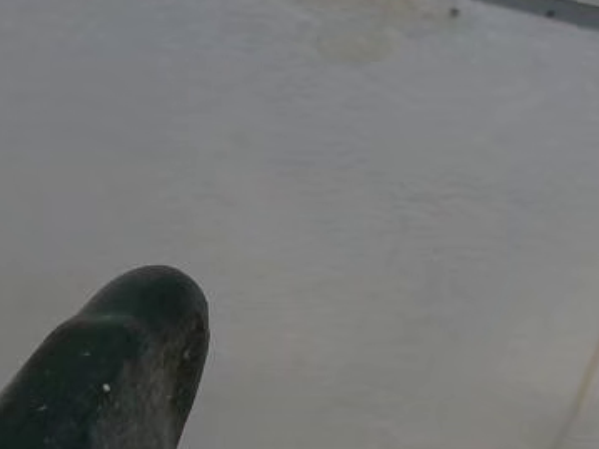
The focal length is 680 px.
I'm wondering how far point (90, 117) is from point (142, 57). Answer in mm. Approximately 48 mm
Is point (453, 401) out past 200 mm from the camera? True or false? True
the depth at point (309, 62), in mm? Approximately 380 mm
